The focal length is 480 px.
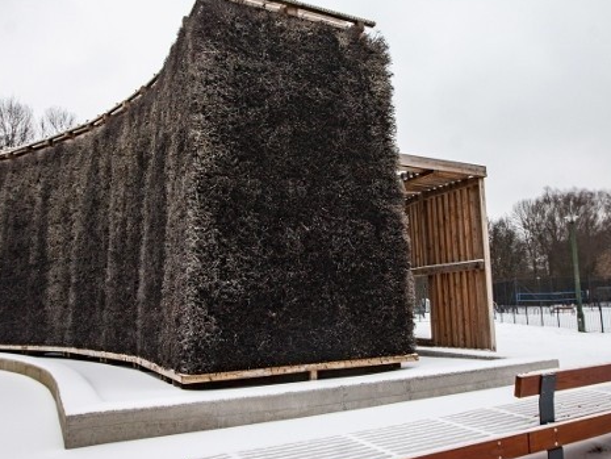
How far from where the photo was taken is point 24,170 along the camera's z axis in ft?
43.0

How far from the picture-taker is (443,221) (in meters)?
10.8

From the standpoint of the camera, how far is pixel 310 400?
6.00m

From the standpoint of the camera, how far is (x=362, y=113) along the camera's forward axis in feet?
27.3

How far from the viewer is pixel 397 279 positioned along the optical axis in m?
8.05

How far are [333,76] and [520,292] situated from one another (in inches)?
1247

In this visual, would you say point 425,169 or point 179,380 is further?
point 425,169

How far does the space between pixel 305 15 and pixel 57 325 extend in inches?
352

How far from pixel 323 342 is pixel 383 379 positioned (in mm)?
1127

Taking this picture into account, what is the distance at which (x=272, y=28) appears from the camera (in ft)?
25.7

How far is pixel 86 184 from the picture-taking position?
37.0ft

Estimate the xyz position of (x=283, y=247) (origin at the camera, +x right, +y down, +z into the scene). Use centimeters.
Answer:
(-34, 28, 725)

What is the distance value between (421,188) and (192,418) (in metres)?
7.55

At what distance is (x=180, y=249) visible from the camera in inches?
274

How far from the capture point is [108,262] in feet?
32.5

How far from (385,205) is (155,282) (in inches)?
162

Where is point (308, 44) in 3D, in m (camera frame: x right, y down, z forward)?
(0.04, -3.10, 8.10)

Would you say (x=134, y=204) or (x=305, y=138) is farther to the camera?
(x=134, y=204)

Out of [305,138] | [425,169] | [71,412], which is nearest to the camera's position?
[71,412]

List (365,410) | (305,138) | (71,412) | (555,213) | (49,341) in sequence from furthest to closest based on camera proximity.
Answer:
(555,213) → (49,341) → (305,138) → (365,410) → (71,412)

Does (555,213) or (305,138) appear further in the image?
(555,213)

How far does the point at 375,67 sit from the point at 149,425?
672 centimetres

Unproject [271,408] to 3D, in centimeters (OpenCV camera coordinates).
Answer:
(-42, 216, 578)
